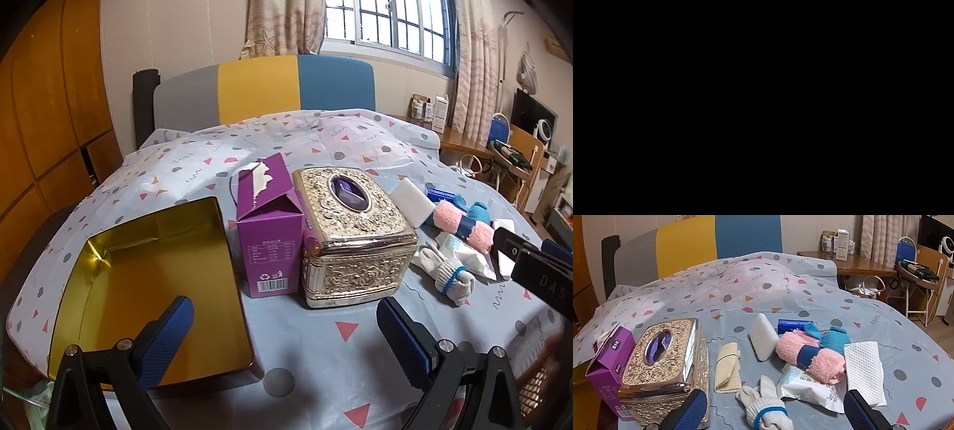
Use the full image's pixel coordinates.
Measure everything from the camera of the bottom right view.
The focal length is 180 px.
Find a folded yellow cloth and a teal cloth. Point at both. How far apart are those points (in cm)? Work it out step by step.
Folded yellow cloth: pixel (728, 368), depth ≈ 30.2 cm
Teal cloth: pixel (833, 337), depth ≈ 31.1 cm
Offset across the image ≈ 19.4 cm
Depth offset = 31.1 - 30.2 = 0.9 cm
Distance = √(offset across the image² + depth offset²) = √(19.4² + 0.9²) = 19.4 cm
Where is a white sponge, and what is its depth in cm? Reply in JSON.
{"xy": [763, 336], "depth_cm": 36.5}
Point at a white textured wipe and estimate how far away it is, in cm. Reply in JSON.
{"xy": [865, 368], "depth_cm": 25.4}
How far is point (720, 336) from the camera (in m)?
0.425
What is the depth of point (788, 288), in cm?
57.2
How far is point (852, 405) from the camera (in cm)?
9.4
